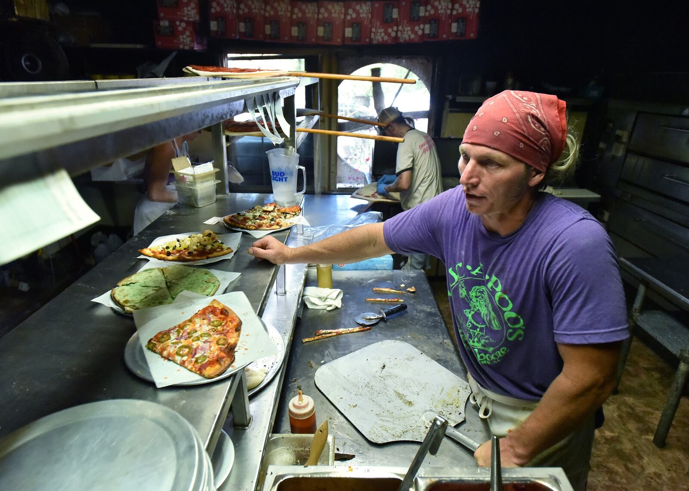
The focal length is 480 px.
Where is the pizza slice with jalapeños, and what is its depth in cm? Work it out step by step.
Location: (201, 341)
Opposite edges: (151, 350), (241, 328)
Apparent size = √((241 - 151)² + (350 - 328)²) = 93 px
Real size ≈ 21.0 cm
Distance from the camera = focal length × real size / apparent size = 480 × 21.0 / 93 = 108.4 cm
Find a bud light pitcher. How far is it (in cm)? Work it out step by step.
Location: (284, 175)
Opposite edges: (281, 148), (289, 206)
Apparent size = √((289 - 281)² + (206 - 148)²) = 59 px
Real size ≈ 25.2 cm
Distance from the camera = focal length × real size / apparent size = 480 × 25.2 / 59 = 205.0 cm
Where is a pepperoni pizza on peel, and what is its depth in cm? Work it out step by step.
Location: (232, 72)
Opposite edges: (182, 69), (289, 73)
Apparent size = √((289 - 182)² + (73 - 69)²) = 107 px
Real size ≈ 38.2 cm
Distance from the camera = focal length × real size / apparent size = 480 × 38.2 / 107 = 171.4 cm
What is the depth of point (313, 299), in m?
2.159
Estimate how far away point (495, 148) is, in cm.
132.0
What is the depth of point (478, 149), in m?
1.349
